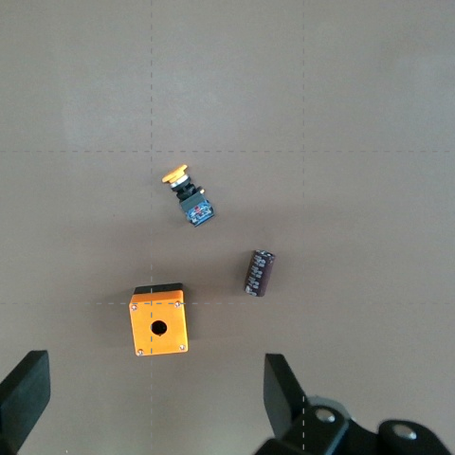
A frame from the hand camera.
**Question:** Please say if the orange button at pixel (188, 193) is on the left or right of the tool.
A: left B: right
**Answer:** B

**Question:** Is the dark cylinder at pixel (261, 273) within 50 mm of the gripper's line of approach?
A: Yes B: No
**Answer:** B

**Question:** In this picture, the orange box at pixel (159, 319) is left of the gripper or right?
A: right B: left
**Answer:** B

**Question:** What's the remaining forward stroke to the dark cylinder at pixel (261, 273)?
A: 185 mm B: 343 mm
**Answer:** B

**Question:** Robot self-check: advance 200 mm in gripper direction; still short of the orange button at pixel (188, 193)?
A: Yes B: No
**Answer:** A

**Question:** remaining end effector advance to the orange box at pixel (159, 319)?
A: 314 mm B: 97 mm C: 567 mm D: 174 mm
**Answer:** A

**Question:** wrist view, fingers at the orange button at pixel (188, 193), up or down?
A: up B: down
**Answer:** A

